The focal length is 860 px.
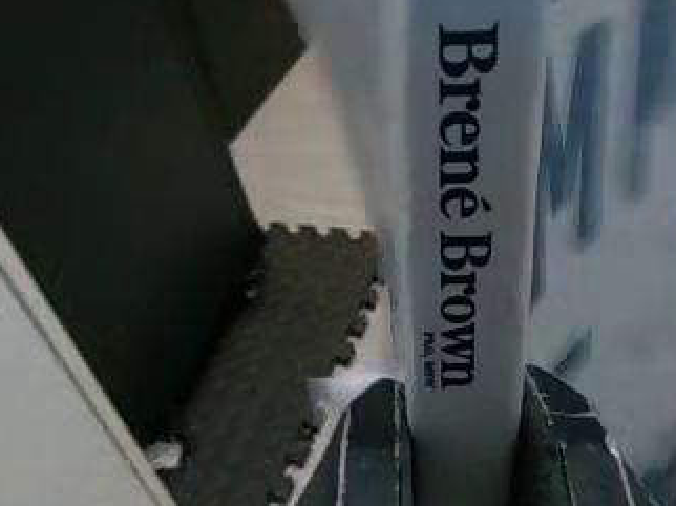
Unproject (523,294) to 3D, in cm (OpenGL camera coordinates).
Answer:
(1.7, -0.4, -7.7)

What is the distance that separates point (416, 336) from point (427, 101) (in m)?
0.023

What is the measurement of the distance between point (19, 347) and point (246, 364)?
0.473 m

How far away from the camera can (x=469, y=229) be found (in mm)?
73

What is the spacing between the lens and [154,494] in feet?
2.950

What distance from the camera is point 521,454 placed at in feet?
0.296

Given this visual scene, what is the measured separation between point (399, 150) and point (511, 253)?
0.014 m

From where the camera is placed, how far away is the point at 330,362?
3.815 ft

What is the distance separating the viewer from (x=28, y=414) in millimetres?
744

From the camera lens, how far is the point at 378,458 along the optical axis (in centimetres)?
8.3

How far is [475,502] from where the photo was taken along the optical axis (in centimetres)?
9.1

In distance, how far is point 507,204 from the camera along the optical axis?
72 millimetres

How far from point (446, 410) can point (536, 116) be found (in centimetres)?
3.1

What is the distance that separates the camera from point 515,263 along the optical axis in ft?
0.245

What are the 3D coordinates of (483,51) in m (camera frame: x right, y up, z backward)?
(0.011, 0.015, -0.065)

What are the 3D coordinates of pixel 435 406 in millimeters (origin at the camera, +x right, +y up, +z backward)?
(10, -15, -84)

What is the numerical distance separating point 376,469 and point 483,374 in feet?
0.045
